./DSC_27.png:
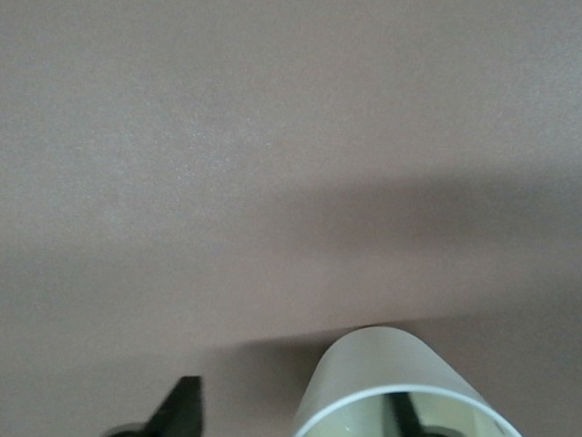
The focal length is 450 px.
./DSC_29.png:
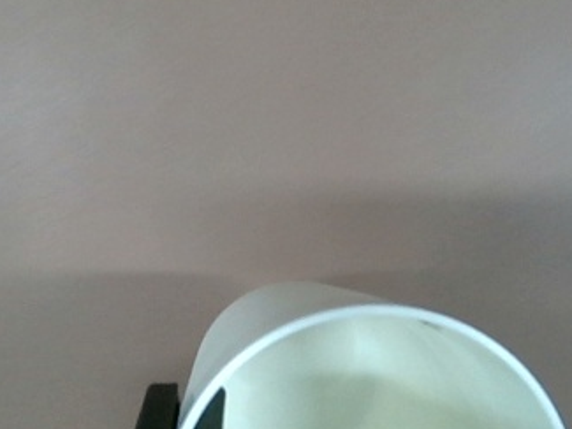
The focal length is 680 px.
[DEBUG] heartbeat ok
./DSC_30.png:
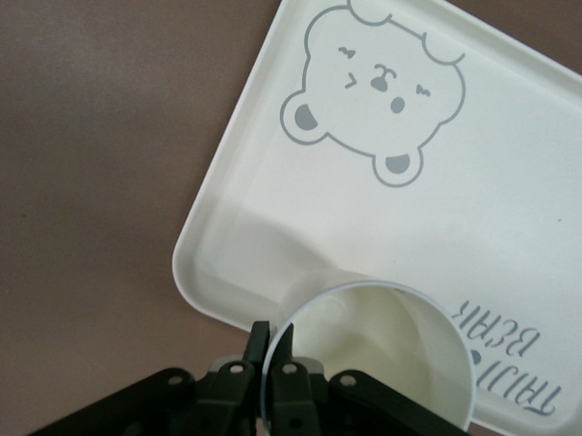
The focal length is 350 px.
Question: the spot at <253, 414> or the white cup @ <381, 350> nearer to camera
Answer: The spot at <253, 414>.

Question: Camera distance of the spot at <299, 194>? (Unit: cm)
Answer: 21.5 centimetres.

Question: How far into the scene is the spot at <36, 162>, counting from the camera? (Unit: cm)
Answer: 20.7 centimetres.

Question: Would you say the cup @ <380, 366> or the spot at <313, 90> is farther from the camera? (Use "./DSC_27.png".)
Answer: The spot at <313, 90>.

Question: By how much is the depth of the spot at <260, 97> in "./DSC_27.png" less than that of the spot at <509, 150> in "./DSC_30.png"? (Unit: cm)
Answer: 2.9 centimetres.

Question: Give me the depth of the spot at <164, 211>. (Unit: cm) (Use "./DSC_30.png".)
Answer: 21.5 centimetres.

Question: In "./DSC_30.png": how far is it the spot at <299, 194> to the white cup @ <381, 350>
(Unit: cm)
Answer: 10.1 centimetres.

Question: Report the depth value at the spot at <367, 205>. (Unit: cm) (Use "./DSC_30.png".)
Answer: 21.9 centimetres.

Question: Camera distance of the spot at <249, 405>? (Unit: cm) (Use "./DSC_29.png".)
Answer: 22.0 centimetres.

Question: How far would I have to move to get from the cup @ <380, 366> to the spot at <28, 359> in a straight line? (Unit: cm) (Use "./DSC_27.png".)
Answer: 16.5 centimetres.

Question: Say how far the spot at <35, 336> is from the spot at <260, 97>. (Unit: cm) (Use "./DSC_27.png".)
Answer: 14.7 centimetres.

